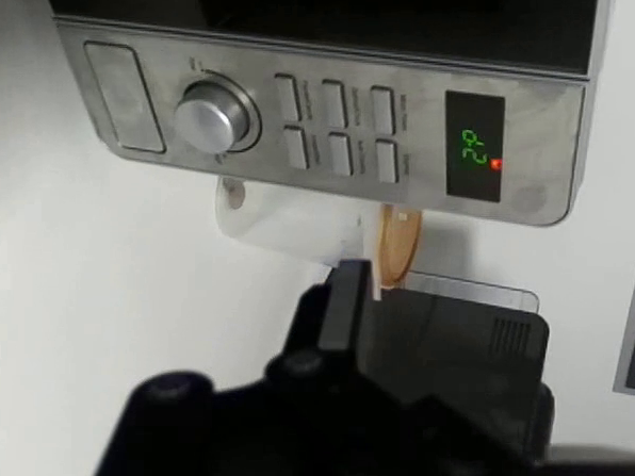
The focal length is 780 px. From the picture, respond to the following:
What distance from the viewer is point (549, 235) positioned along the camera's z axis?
0.939m

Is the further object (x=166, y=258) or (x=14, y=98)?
(x=166, y=258)

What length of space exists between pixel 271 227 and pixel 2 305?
233mm

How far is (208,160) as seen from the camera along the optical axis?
397 mm

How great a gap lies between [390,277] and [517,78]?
297 mm

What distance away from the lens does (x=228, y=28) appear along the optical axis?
1.077 ft

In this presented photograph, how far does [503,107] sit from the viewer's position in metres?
0.295

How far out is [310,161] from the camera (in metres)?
0.370

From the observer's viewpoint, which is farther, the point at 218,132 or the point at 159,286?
the point at 159,286

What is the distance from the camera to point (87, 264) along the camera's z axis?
1.542 feet

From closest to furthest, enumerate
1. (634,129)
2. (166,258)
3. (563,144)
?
1. (563,144)
2. (166,258)
3. (634,129)

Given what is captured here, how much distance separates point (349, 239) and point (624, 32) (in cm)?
37.8

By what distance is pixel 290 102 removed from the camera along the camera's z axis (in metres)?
0.345

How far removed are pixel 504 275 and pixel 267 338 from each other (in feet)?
1.314

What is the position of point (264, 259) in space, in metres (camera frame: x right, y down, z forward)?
(-0.044, 0.018, 0.700)

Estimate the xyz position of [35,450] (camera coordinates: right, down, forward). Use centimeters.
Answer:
(-15.4, 11.8, 47.0)

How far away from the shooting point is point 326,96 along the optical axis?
33.5 cm

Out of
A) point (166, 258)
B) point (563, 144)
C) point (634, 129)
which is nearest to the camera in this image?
point (563, 144)

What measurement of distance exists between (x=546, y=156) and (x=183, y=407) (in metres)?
0.224

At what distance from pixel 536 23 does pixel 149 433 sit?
214 mm

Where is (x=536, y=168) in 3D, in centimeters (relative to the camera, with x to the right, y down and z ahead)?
(8.9, -2.8, 30.7)

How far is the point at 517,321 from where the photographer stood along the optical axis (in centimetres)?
76.1
